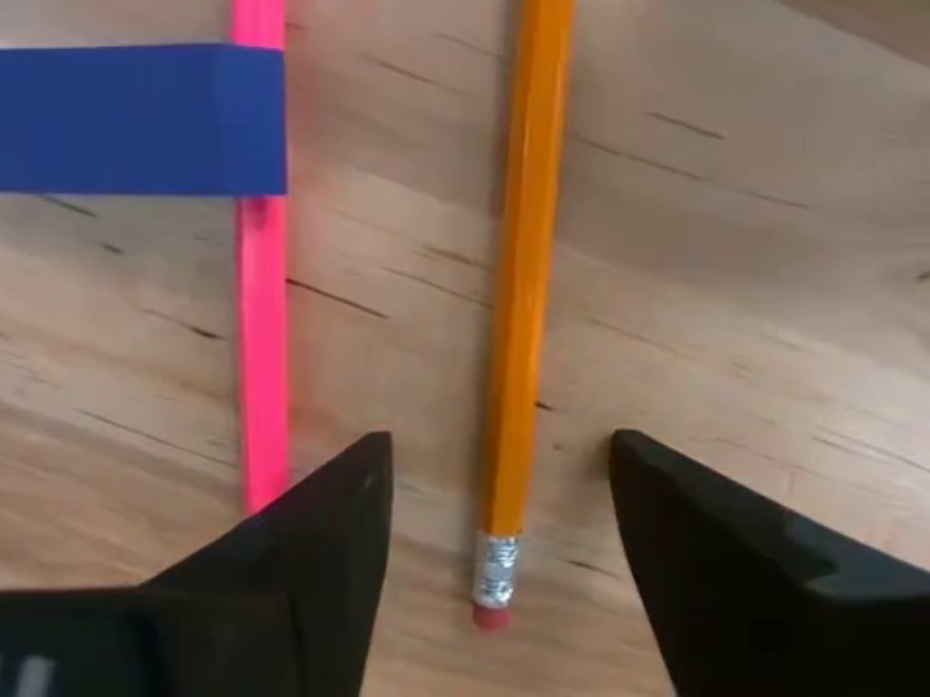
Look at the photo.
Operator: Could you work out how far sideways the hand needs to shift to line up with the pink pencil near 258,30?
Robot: Left by 3.7 cm
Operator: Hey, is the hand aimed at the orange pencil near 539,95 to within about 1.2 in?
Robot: No
